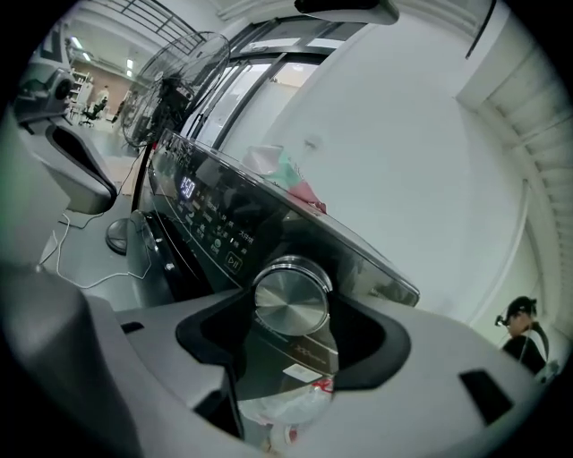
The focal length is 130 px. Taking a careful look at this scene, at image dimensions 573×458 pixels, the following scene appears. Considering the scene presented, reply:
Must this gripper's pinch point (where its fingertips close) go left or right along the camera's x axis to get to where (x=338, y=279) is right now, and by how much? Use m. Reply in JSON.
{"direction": "right", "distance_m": 0.045}

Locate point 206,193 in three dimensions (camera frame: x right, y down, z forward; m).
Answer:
(-0.090, -0.036, 0.132)

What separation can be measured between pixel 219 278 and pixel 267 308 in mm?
68

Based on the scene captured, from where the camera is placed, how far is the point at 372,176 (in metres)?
0.72

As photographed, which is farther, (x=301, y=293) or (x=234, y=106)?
(x=234, y=106)

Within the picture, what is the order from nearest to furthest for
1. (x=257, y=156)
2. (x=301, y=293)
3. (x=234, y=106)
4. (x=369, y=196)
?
1. (x=301, y=293)
2. (x=257, y=156)
3. (x=369, y=196)
4. (x=234, y=106)

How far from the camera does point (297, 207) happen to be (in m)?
0.11

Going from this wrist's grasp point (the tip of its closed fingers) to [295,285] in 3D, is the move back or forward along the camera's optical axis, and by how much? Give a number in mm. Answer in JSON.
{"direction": "back", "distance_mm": 20}

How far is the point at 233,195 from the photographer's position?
12.5cm

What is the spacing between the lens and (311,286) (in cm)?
8.5

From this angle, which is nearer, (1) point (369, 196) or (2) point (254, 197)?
(2) point (254, 197)

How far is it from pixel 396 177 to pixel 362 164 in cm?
22.6

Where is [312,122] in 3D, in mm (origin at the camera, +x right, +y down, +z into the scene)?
(170, -745, 824)

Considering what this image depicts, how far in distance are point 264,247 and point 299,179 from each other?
21.4cm

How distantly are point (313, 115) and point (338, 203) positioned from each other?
678mm

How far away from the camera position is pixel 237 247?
11.6 centimetres

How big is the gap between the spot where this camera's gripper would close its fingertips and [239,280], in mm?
45

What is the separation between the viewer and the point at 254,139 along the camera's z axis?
51.89 inches

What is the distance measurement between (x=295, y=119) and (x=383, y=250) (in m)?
1.11

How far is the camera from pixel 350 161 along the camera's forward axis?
76.1cm

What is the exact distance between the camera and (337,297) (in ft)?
0.25

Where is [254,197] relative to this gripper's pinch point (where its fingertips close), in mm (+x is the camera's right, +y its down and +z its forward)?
(-24, -80, 14)

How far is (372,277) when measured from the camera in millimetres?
93

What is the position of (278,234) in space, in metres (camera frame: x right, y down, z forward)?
(-0.008, 0.006, 0.105)

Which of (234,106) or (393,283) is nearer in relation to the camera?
(393,283)

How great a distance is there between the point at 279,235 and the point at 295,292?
4.4cm

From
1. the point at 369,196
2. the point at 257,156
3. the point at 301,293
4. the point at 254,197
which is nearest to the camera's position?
the point at 301,293
